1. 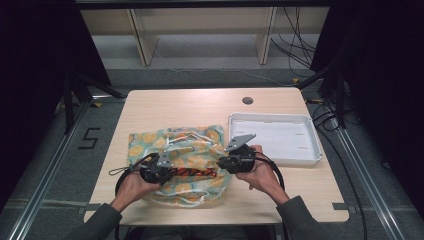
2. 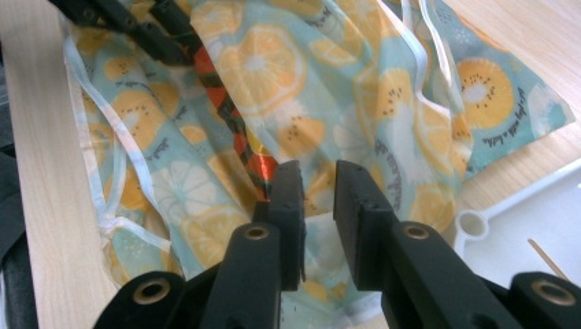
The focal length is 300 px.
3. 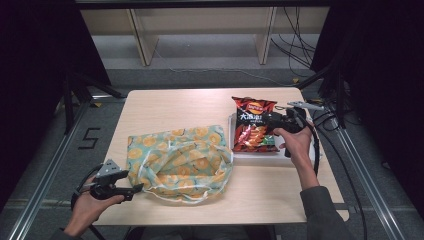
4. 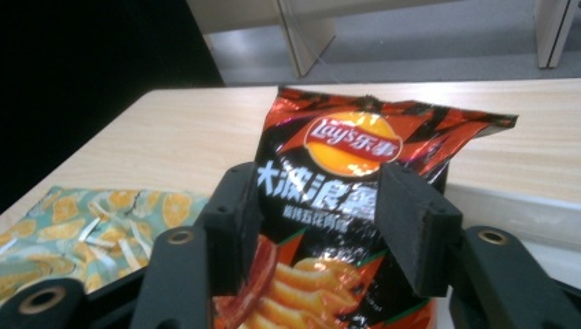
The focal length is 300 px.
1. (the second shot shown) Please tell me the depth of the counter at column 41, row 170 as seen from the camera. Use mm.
210 mm.
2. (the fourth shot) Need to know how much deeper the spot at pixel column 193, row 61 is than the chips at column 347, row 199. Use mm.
1232 mm.
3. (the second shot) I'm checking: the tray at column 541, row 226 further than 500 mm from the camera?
No.
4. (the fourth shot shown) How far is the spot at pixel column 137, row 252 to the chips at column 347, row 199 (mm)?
245 mm.
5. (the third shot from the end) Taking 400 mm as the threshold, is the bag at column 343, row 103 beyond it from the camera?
No.
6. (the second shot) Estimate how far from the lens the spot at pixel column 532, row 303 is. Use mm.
52 mm.
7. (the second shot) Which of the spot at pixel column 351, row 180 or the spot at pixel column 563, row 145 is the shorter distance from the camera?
The spot at pixel column 351, row 180.
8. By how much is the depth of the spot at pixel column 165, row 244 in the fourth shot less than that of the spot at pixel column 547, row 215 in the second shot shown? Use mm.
126 mm.
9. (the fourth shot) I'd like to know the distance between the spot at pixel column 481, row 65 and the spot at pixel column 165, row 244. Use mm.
1563 mm.
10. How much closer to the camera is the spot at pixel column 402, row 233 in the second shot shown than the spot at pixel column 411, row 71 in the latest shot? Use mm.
1334 mm.
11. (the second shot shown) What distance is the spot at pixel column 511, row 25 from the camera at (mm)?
275 mm.
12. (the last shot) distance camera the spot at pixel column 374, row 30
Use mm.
1810 mm.
